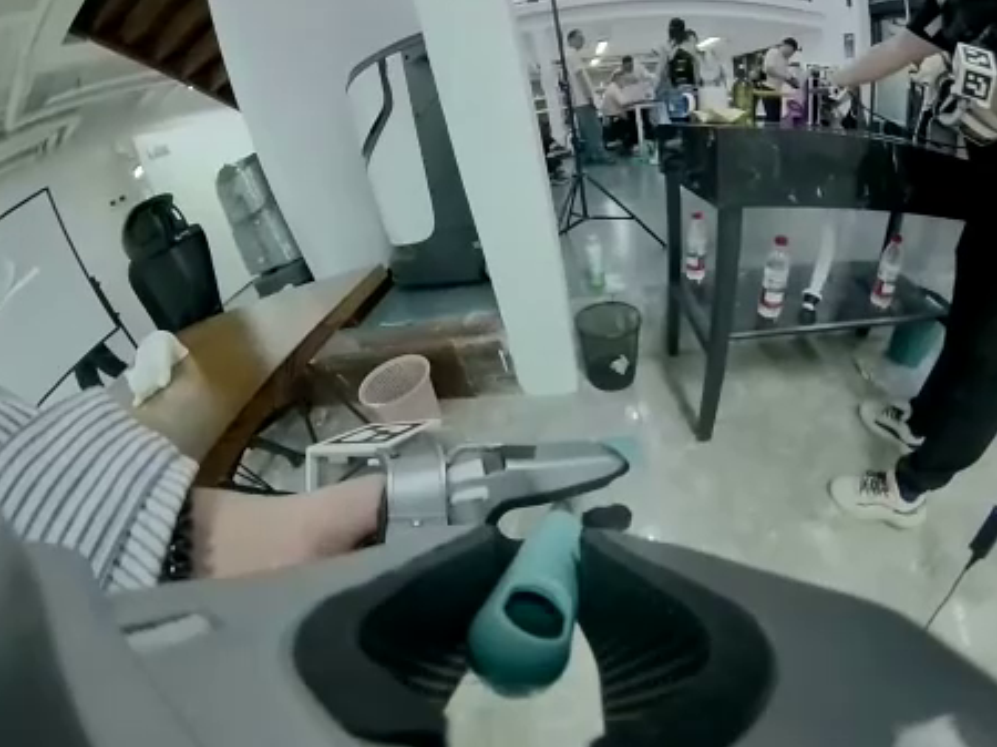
Question: Hey, how wide's the bin @ (603, 340)? Roughly is fine. Tell me briefly.
Answer: 0.21 m wide.

Question: What's the end-to-end length of the bin @ (603, 340)? Roughly is fine. Tell me briefly.
Answer: I'd put the bin @ (603, 340) at 0.34 m.

Question: Give me the range from the camera to the black table @ (803, 165). Roughly is fine. Tell me briefly.
Answer: The black table @ (803, 165) sits about 0.47 m away.

